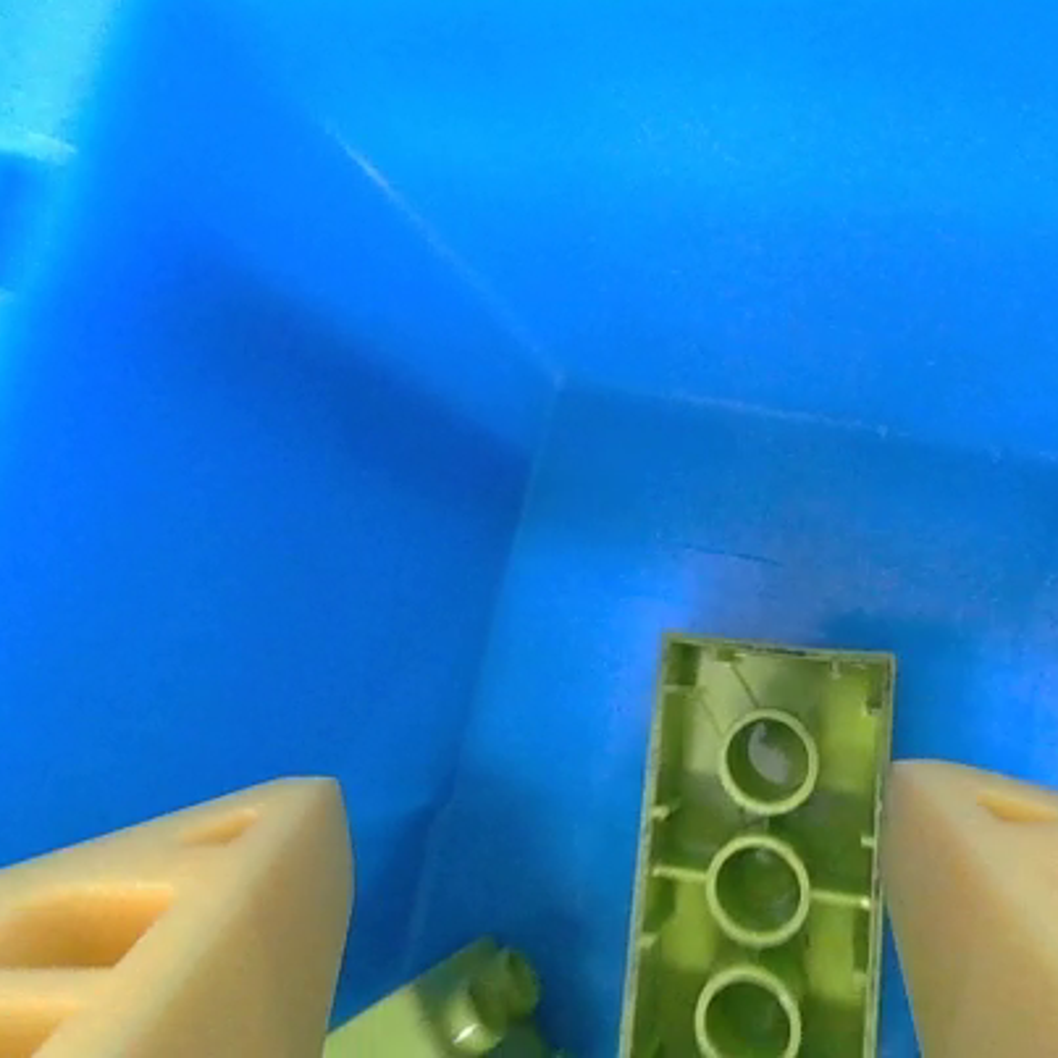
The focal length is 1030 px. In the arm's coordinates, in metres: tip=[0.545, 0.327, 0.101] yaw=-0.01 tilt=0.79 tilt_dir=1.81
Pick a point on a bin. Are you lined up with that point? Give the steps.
Bin: pixel (408, 271)
Spot straight below the gripper: (702, 800)
Offset right in the image ≈ -0.028 m
Offset up in the image ≈ 0.064 m
Image right, in the arm's axes = (cos(yaw), sin(yaw)) = (cos(-0.01), sin(-0.01)) = (1.000, -0.010)
Image up, in the arm's axes = (-sin(yaw), cos(yaw)) = (0.010, 1.000)
Move = offset right * image right + offset up * image up = -0.028 * (1.000, -0.010) + 0.064 * (0.010, 1.000) = (-0.027, 0.064) m
Goal = tip + move = (0.545, 0.327) + (-0.027, 0.064) = (0.518, 0.391) m
Distance to move = sqrt((-0.027)^2 + 0.064^2) = 0.069 m
Lined up (within 0.02 m)? 0.069 >= 0.02, so no
